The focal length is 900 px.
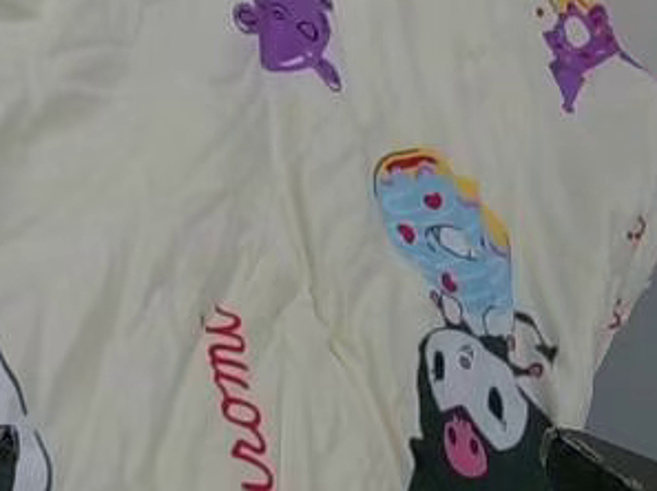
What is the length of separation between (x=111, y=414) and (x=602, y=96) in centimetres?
64.1

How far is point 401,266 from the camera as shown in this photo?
0.580 m

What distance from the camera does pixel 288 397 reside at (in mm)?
447

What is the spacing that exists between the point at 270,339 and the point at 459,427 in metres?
0.168

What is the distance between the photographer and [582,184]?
2.569 feet

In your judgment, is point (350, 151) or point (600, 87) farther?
point (600, 87)

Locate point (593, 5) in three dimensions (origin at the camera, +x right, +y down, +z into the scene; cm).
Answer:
(24.1, -21.8, 91.7)

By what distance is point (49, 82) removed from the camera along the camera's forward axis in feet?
1.301

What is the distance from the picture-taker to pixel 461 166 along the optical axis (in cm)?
68.4

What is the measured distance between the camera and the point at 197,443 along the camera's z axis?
0.381 metres

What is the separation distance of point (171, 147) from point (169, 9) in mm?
78

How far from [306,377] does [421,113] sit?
27.1 cm

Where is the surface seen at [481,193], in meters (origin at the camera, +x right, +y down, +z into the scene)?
(0.108, -0.035, 0.690)

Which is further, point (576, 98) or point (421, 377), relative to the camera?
point (576, 98)

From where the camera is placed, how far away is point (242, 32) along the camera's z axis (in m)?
0.526

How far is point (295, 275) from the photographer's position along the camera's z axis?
49.0 cm

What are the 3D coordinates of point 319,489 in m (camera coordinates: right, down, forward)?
(-0.005, 0.120, 0.437)

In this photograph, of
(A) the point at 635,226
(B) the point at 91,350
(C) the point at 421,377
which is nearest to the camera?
(B) the point at 91,350

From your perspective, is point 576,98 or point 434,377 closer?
point 434,377

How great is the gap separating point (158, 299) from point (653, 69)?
72.3 centimetres

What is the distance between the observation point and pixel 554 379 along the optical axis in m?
0.662

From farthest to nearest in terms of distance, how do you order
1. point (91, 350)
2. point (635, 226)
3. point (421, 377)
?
point (635, 226), point (421, 377), point (91, 350)

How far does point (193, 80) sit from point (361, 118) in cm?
16.4
